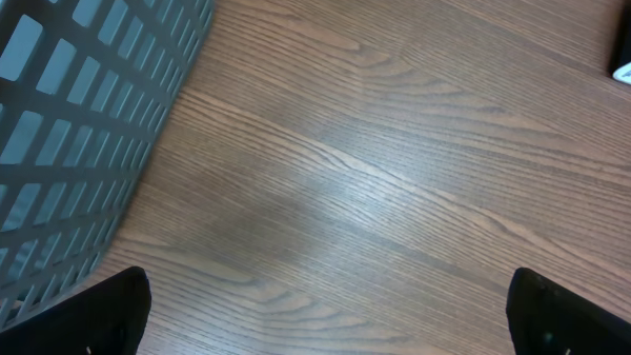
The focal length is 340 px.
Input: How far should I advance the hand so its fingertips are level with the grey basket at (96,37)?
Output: approximately 118 millimeters
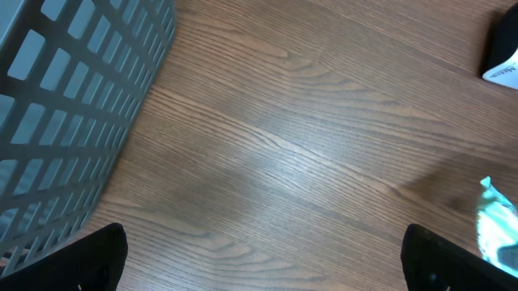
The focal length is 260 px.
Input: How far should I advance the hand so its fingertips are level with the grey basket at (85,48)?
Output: approximately 122 millimeters
